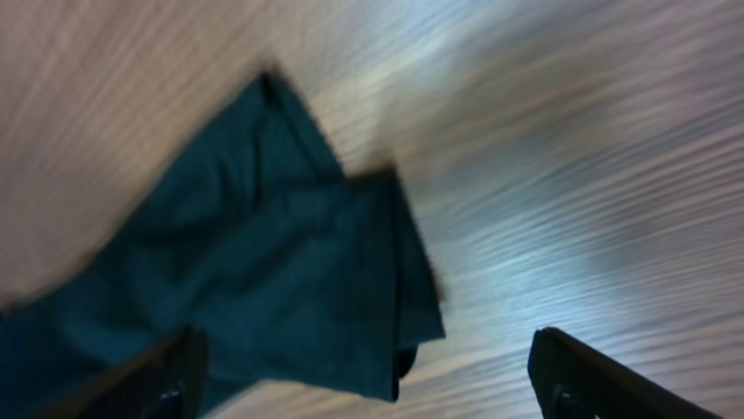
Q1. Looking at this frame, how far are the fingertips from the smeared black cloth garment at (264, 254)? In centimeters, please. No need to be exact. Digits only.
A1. 15

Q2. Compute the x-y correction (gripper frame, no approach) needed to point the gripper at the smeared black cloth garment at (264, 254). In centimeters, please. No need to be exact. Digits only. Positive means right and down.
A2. -7, 5

